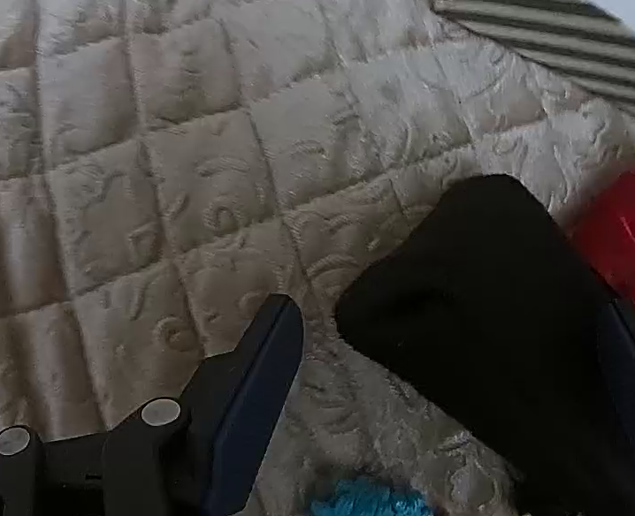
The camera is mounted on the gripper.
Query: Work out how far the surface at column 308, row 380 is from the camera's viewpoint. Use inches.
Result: 5.2
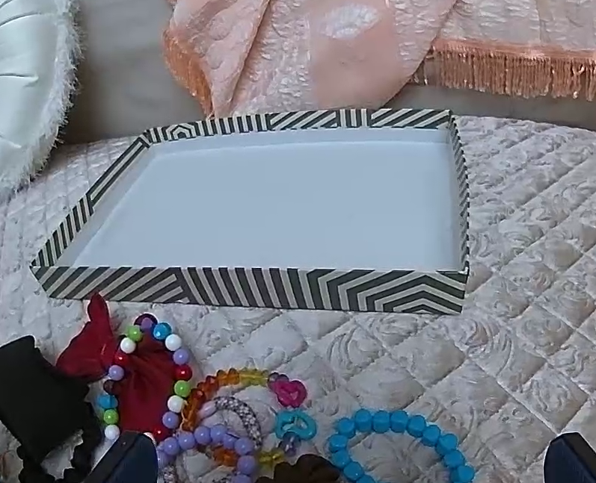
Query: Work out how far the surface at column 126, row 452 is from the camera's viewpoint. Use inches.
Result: 3.6
